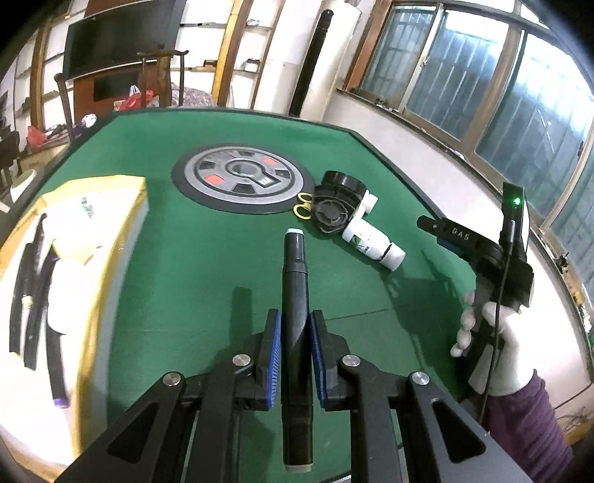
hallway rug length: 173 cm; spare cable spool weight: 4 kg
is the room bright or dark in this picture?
it's bright, with daylight coming through the windows.
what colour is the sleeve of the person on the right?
the sleeve is purple.
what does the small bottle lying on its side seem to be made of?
white plastic
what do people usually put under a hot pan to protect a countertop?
a trivet
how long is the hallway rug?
173 cm
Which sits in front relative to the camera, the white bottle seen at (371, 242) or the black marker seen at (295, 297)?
The black marker.
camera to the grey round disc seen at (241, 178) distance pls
Around 323 millimeters.
